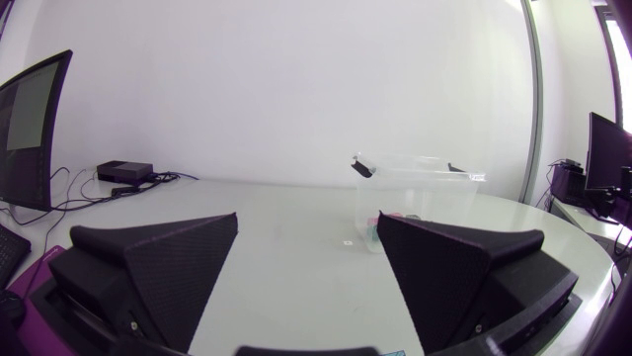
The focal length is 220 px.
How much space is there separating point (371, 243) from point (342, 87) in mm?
553

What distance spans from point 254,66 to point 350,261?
68.0 cm

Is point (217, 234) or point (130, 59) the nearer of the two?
point (217, 234)

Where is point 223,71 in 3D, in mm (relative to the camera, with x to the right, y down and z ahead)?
(-299, -323, 723)

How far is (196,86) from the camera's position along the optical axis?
72.6 cm

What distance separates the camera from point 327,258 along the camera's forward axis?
0.390 meters

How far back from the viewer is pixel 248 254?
0.382 metres

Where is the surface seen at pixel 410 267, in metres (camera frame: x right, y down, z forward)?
(0.040, 0.041, 0.072)

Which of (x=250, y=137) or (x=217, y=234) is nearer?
(x=217, y=234)

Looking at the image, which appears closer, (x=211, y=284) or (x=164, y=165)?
(x=211, y=284)

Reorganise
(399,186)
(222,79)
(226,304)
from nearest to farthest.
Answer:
(226,304) → (399,186) → (222,79)

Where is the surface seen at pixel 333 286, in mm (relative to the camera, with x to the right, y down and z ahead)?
(42, 198, 314)

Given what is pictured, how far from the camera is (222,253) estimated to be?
3.33 inches

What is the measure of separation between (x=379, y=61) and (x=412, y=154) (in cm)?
38.6

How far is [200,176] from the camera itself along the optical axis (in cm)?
79.7

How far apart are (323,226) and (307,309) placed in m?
0.260

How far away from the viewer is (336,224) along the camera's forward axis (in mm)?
529

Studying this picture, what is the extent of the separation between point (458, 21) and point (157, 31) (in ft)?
4.399

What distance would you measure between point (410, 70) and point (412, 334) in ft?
2.793

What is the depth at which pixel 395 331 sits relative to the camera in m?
0.214

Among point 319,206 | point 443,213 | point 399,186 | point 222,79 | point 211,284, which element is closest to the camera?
point 211,284

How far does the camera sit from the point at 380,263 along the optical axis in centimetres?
37.4

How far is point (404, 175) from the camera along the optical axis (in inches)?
13.72
